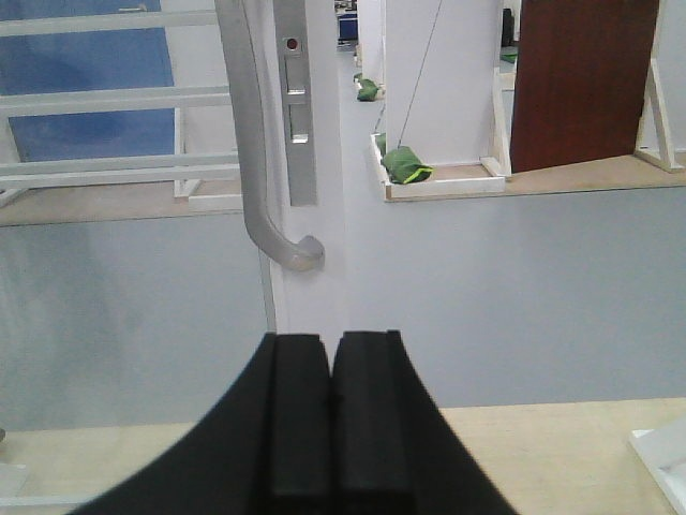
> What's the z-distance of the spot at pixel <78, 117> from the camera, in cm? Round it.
48 cm.
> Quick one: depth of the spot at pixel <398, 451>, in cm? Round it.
8 cm.
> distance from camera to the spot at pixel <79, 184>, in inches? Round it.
20 in.
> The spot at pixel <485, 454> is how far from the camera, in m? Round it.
1.20 m.
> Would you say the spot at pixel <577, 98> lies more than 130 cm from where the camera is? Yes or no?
Yes.
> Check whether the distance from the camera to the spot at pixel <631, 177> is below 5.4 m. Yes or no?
Yes.
